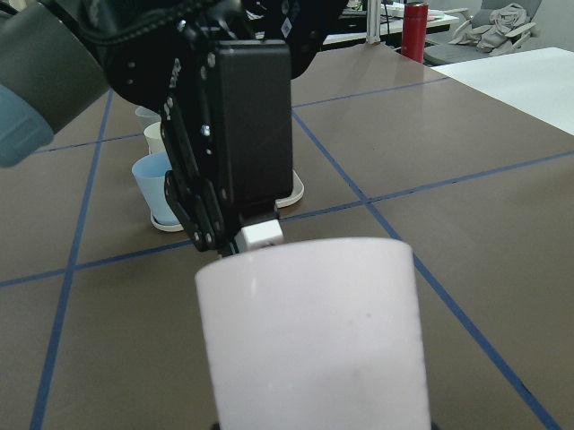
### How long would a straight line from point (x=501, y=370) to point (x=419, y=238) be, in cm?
19 centimetres

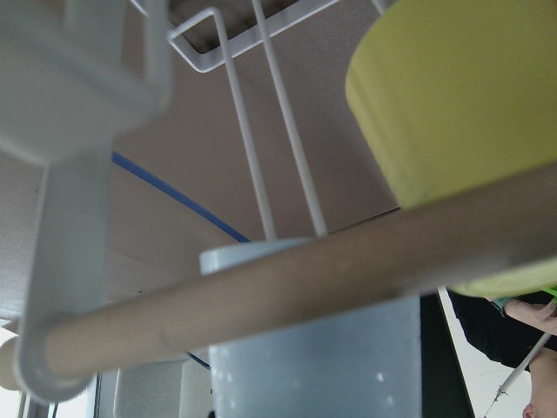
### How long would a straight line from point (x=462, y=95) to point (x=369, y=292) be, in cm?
7 centimetres

